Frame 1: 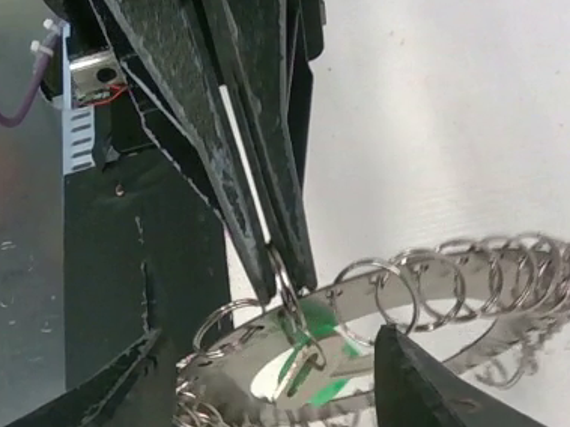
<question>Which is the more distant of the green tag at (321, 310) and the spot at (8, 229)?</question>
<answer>the spot at (8, 229)</answer>
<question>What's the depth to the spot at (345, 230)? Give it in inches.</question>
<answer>16.9 inches</answer>
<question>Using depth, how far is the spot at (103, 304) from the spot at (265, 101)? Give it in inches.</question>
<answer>13.4 inches</answer>
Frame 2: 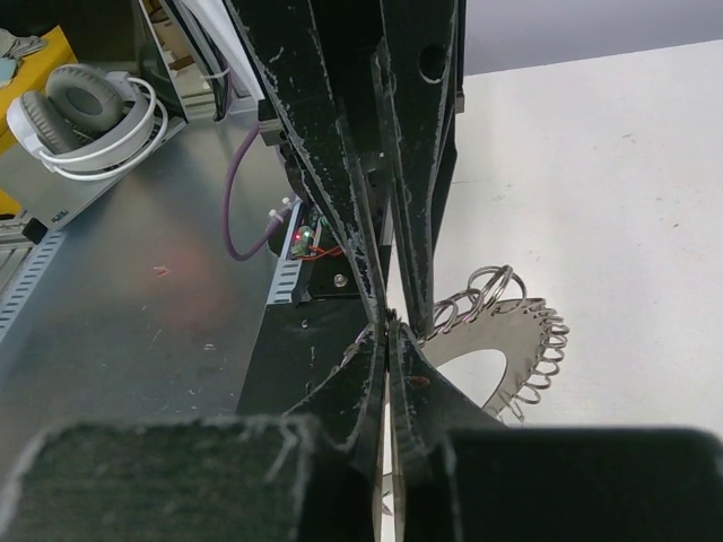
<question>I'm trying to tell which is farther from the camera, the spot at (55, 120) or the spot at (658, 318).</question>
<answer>the spot at (55, 120)</answer>
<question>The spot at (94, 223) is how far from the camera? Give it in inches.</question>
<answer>26.7 inches</answer>
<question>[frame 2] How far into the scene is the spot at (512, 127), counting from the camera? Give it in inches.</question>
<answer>22.4 inches</answer>
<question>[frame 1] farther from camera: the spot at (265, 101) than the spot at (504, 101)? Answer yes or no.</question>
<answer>no</answer>
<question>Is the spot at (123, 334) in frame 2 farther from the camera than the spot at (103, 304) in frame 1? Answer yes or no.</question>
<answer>yes</answer>
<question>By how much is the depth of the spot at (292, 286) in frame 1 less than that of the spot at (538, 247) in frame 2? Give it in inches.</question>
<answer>11.5 inches</answer>
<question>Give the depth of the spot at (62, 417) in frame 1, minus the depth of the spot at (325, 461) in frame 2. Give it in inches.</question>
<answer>2.0 inches</answer>
